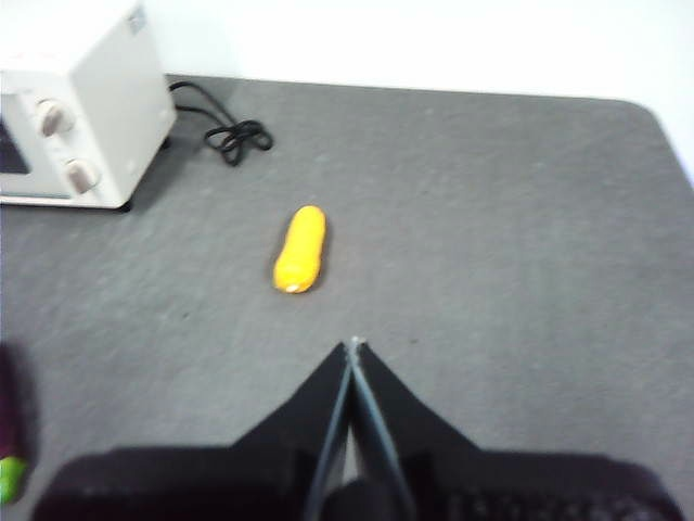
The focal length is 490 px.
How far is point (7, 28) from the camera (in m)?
0.535
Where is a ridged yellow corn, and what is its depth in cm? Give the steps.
Pixel: (297, 266)
Edge pixels: (284, 243), (320, 256)
Apparent size = sqrt((320 - 284)^2 + (256 - 243)^2) = 38 px
Real size: about 4.4 cm
Distance from the camera = focal length * real size / apparent size = 490 * 4.4 / 38 = 56.7 cm
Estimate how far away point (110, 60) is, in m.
0.546
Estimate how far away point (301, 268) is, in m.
0.524
